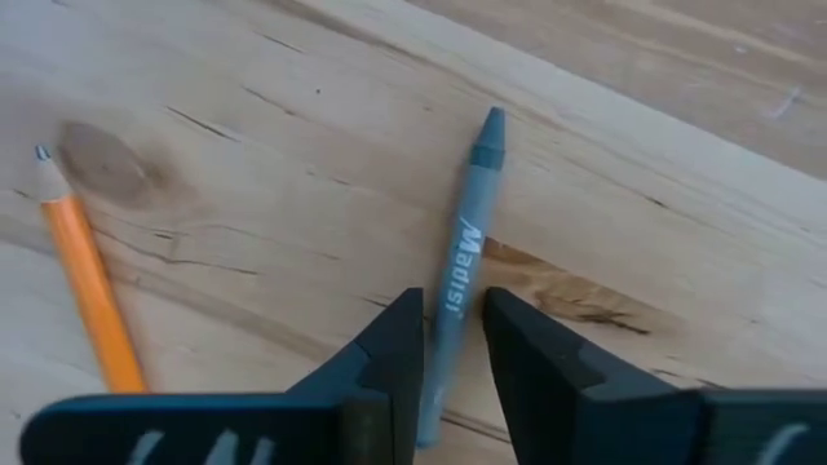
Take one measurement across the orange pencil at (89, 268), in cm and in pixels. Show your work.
Actual size ≈ 1.0 cm
Edge pixels: (66, 277), (103, 263)
Apparent size = √((103 − 66)² + (277 − 263)²) = 40 px
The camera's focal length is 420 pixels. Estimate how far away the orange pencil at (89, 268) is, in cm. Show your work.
Depth = focal length × actual size ÷ apparent size = 420 × 1.0 ÷ 40 = 10.5 cm
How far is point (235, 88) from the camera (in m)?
0.102
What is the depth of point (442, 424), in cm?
11.5
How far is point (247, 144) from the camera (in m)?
0.104
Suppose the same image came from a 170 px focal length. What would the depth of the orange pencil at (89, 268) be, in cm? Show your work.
Depth = focal length × actual size ÷ apparent size = 170 × 1.0 ÷ 40 = 4.2 cm
